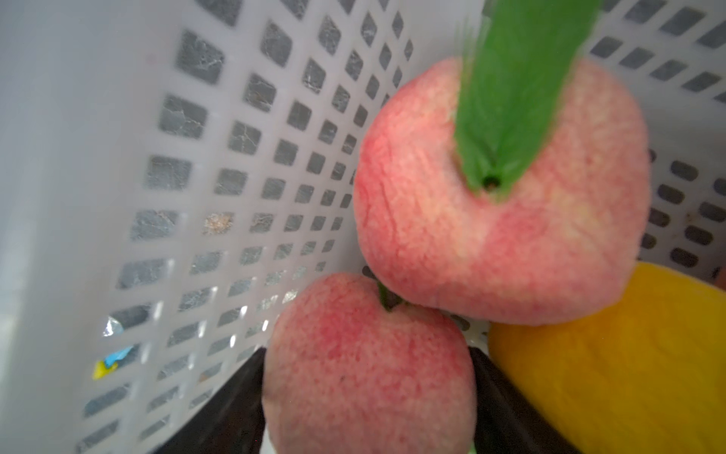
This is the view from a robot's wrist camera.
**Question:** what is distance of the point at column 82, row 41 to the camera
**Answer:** 0.034 m

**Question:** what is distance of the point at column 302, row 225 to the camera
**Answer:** 0.089 m

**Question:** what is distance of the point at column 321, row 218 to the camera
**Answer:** 0.097 m

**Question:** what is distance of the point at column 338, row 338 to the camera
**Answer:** 0.072 m

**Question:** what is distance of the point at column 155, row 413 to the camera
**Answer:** 0.068 m

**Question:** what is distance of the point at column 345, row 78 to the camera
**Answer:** 0.074 m

